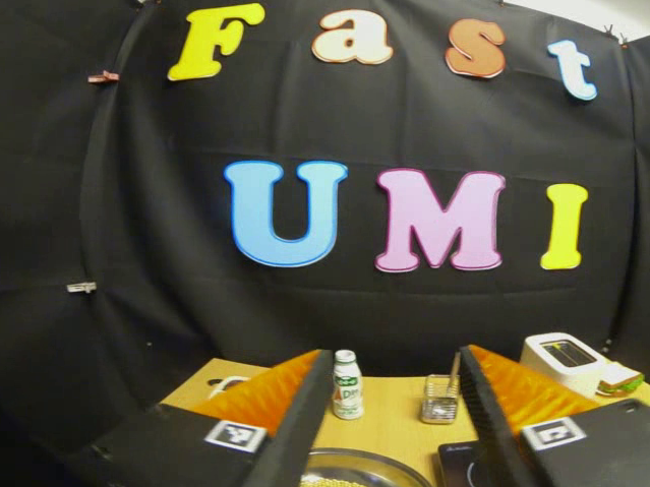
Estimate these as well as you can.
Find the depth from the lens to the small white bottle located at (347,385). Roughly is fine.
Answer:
62 cm
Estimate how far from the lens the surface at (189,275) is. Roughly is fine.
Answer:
91 cm
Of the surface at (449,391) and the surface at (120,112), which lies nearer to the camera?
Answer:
the surface at (449,391)
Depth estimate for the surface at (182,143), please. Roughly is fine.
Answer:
90 cm
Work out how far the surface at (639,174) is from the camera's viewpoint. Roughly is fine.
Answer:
72 cm
